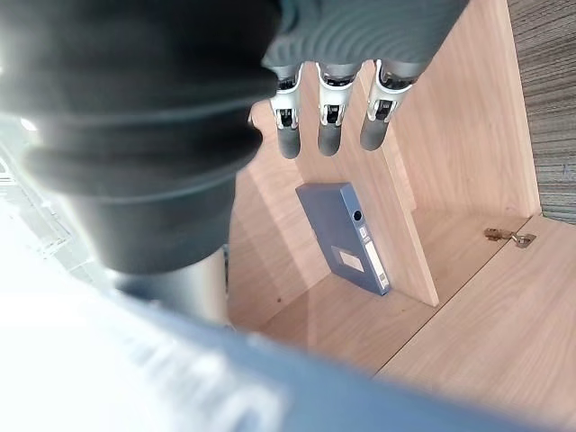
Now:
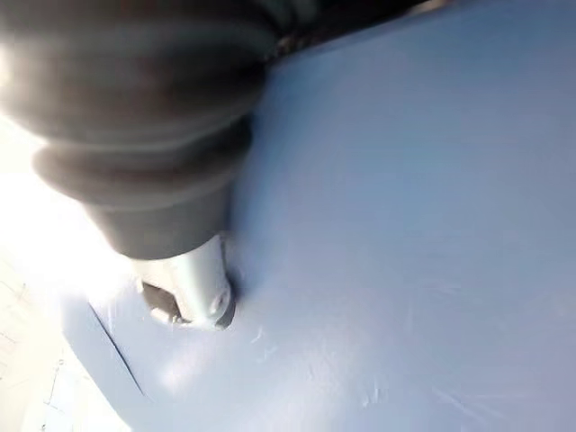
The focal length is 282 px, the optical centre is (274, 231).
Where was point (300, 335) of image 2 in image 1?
out of view
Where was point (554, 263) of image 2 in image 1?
out of view
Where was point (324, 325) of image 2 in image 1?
out of view
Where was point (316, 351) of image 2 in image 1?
out of view
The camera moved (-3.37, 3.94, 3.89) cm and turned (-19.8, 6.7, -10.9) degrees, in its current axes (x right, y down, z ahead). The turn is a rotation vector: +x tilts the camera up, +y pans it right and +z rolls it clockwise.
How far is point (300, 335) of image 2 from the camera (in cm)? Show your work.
Same point in image 1: out of view, so can't triangulate
Depth: about 11.3 cm
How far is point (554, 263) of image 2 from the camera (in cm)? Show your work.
Same point in image 1: out of view, so can't triangulate
Depth: about 6.0 cm
